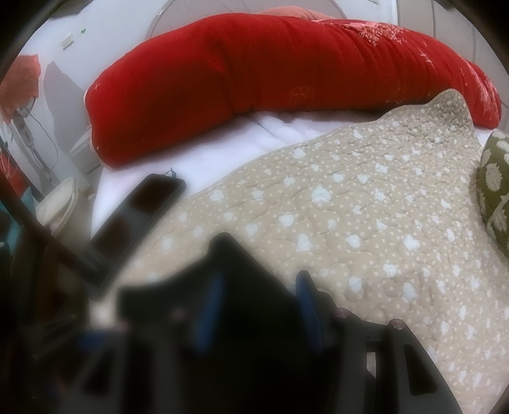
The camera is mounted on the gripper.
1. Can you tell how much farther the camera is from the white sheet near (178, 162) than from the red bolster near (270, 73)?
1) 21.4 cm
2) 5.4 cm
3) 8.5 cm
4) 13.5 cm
2
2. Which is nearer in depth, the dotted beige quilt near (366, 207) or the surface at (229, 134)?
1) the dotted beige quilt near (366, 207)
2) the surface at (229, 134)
1
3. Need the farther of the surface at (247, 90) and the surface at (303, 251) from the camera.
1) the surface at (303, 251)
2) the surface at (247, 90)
2
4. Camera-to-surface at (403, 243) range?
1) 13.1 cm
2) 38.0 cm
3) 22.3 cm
1
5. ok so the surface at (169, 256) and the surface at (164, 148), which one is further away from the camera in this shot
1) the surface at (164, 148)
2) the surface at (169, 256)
1
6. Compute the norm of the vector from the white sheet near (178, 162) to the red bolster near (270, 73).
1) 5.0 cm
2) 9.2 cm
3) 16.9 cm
3
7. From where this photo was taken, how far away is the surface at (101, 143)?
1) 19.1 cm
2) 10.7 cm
1
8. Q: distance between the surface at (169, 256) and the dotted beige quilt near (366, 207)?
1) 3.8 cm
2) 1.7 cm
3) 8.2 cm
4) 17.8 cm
4
